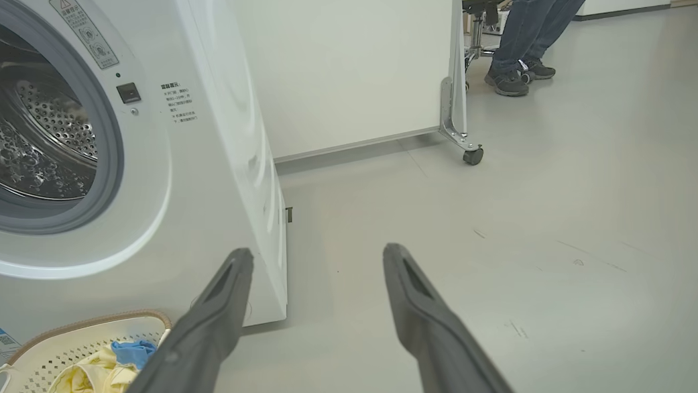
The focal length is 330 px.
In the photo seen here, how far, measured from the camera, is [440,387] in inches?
2.61

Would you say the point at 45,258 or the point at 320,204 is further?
the point at 320,204

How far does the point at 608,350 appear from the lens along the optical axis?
52.1cm

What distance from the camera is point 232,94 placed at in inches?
19.95

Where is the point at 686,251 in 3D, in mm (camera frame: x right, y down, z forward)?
(648, 105, 665)

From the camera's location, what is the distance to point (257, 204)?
545 millimetres

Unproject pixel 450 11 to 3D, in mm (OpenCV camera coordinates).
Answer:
(281, -516, 975)

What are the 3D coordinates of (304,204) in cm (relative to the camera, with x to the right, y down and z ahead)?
(-13.0, 2.4, 97.2)

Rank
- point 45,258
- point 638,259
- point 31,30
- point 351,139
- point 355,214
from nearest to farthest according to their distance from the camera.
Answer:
point 31,30, point 45,258, point 638,259, point 355,214, point 351,139

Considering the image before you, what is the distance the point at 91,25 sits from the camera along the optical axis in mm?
331

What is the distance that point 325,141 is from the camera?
1090mm

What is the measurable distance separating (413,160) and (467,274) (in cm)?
50.8

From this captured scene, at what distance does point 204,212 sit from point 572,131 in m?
1.174

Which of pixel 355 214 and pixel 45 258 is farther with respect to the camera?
pixel 355 214

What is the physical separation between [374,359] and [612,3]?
10.527ft

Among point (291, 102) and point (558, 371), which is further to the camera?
point (291, 102)

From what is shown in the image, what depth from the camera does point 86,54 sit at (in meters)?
0.345

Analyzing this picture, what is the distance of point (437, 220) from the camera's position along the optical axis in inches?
33.02

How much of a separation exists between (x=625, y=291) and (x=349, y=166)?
768 mm

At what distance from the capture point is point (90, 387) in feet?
1.527

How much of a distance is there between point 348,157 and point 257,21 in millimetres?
514

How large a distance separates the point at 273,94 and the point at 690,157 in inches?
44.76

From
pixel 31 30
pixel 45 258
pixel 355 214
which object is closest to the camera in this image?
pixel 31 30
